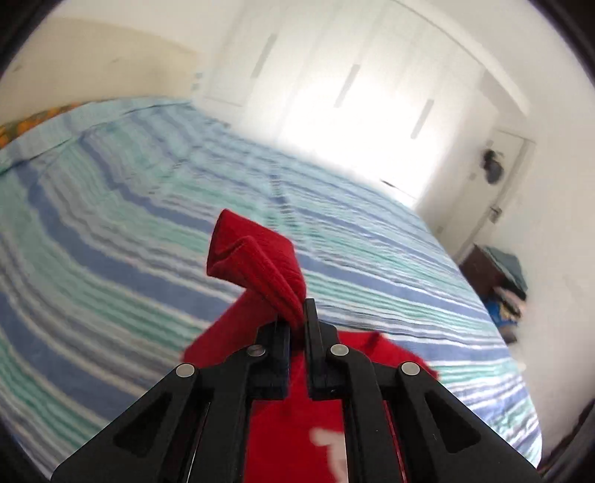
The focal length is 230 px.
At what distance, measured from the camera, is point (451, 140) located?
184.0cm

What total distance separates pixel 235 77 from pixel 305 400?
87.37 inches

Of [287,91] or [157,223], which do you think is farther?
[287,91]

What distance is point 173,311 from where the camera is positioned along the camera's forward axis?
11.67 inches

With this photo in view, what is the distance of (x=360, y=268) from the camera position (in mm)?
609

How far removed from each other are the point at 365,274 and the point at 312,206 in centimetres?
33.7

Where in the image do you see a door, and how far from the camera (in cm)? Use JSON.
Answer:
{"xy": [483, 197], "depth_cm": 226.8}

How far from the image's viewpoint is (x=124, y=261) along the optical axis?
0.310 meters

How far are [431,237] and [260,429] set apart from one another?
133.4 centimetres

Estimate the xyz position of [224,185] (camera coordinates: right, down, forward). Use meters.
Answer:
(-0.221, -0.185, 0.673)

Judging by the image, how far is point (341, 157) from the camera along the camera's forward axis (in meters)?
2.009

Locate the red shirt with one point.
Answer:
[257, 260]

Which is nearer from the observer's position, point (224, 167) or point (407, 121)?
point (224, 167)

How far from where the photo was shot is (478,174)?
93.92 inches

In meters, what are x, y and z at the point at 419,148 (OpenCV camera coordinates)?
(1.208, -0.959, 1.910)

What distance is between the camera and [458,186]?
2.529 metres

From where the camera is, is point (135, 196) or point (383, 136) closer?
point (135, 196)

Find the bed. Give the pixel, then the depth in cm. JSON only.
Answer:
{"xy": [112, 230], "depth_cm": 33.4}

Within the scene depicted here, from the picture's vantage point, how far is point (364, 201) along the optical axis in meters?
1.138

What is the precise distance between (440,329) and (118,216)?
813mm
